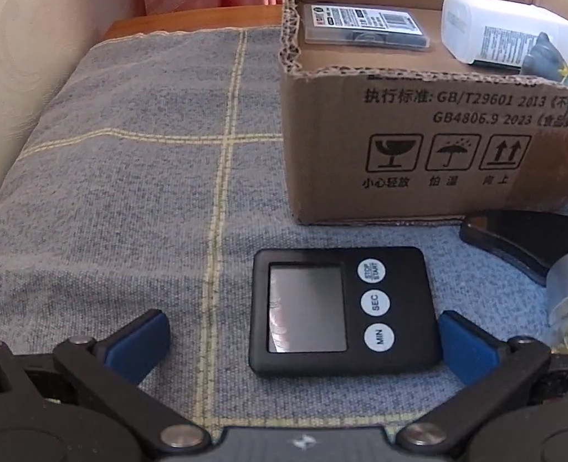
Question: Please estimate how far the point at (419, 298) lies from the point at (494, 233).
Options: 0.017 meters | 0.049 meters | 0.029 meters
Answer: 0.049 meters

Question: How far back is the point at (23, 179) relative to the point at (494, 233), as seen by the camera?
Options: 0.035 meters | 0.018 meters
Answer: 0.035 meters

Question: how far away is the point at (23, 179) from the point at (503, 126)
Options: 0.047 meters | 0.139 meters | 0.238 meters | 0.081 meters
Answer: 0.238 meters

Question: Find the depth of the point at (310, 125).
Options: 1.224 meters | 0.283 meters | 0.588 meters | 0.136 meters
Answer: 0.136 meters

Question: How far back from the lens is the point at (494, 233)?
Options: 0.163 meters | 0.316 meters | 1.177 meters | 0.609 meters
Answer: 0.163 meters

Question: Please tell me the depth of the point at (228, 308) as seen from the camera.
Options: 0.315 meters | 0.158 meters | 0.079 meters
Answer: 0.158 meters

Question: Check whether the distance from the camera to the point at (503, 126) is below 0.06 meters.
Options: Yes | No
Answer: No

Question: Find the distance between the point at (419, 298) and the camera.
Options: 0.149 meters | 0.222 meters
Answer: 0.149 meters

